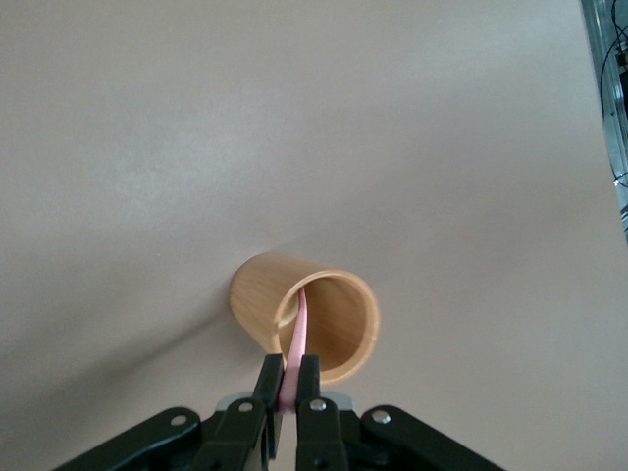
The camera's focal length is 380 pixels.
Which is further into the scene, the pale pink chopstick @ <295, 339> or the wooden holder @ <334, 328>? wooden holder
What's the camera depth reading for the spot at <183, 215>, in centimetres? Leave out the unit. 33
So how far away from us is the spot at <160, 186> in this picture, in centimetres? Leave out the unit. 32
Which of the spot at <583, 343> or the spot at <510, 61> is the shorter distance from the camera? spot at <510, 61>
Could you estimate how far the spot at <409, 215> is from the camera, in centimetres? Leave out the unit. 44
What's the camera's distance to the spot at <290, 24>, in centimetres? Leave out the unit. 37
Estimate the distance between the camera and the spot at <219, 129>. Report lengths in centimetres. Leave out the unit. 34
